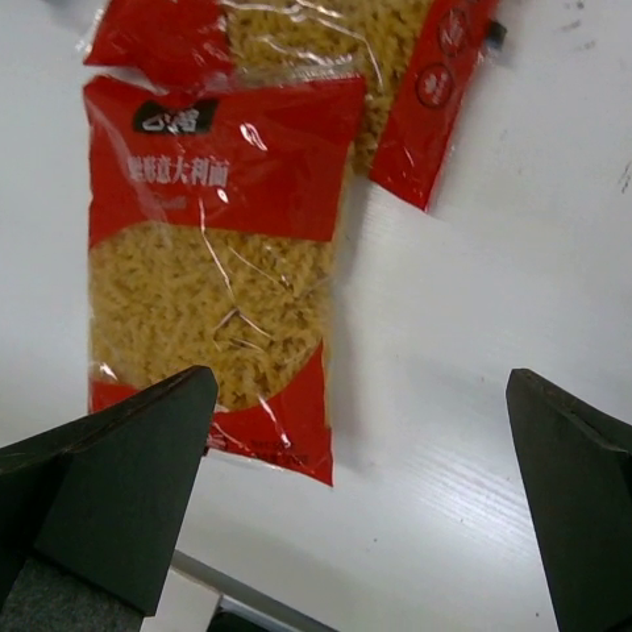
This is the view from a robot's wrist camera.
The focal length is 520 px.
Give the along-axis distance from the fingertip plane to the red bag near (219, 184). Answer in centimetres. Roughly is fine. 14
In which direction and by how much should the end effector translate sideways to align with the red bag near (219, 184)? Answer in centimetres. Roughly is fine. left by 8
